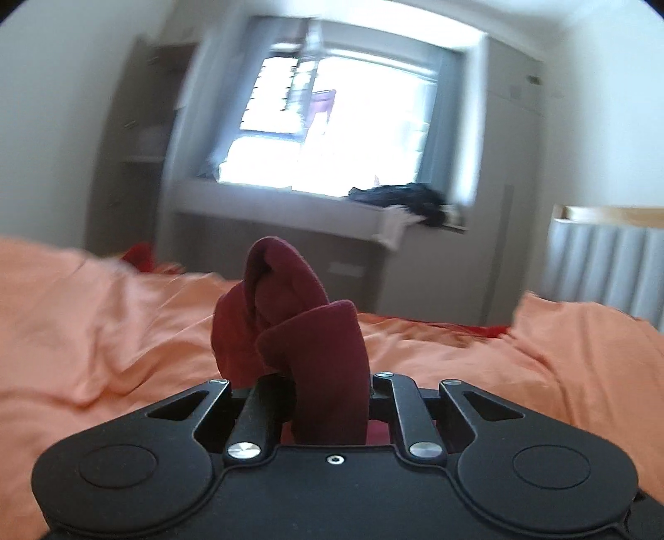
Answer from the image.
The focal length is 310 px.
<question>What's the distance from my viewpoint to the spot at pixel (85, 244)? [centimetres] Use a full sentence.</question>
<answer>In this image, the depth of the spot at pixel (85, 244) is roughly 148.4 centimetres.</answer>
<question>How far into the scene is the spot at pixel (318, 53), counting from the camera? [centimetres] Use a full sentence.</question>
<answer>From the lens, the spot at pixel (318, 53) is about 207.0 centimetres away.</answer>
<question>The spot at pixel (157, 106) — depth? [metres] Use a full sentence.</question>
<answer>Measured from the camera, the spot at pixel (157, 106) is 1.774 metres away.</answer>
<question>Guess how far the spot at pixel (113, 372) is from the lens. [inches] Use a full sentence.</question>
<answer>The z-distance from the camera to the spot at pixel (113, 372) is 14.0 inches.</answer>
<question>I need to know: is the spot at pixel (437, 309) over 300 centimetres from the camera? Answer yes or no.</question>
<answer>No</answer>
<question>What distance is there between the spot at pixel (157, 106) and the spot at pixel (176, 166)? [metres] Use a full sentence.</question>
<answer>In the real scene, the spot at pixel (157, 106) and the spot at pixel (176, 166) are separated by 0.788 metres, point to point.</answer>
